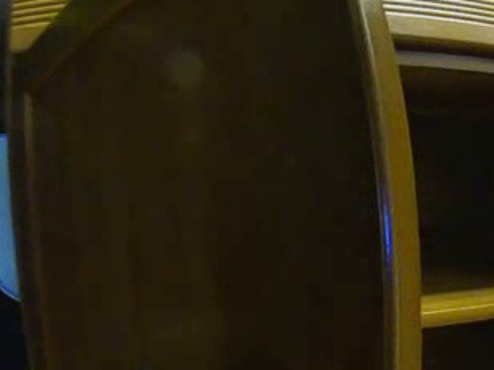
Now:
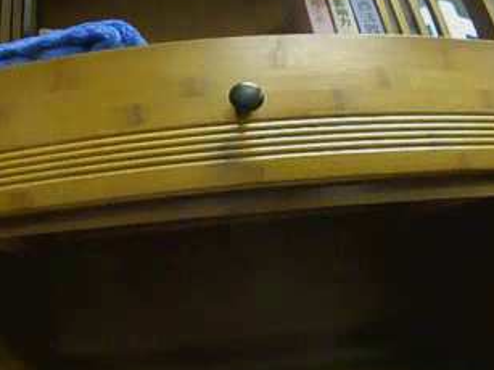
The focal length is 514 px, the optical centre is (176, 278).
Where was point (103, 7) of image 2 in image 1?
out of view
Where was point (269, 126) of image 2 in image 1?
out of view
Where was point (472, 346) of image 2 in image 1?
out of view
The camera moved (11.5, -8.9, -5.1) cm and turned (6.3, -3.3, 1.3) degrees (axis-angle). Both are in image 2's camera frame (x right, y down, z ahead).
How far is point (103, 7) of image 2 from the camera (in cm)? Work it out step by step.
Same point in image 1: out of view, so can't triangulate
Estimated depth: about 78.8 cm
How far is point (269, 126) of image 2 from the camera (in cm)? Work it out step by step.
Same point in image 1: out of view, so can't triangulate
Estimated depth: about 37.9 cm
